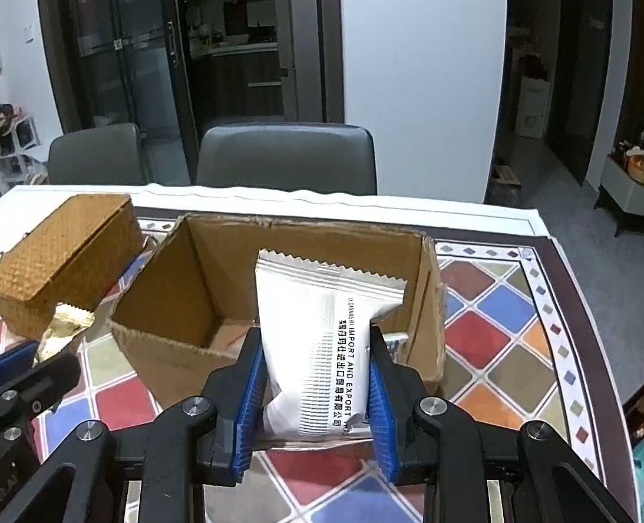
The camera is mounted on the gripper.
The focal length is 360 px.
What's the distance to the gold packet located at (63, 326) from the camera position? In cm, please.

14.8

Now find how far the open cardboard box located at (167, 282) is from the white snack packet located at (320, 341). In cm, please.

25.0

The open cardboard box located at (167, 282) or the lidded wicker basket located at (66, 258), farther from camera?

lidded wicker basket

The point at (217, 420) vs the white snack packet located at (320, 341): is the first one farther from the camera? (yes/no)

no

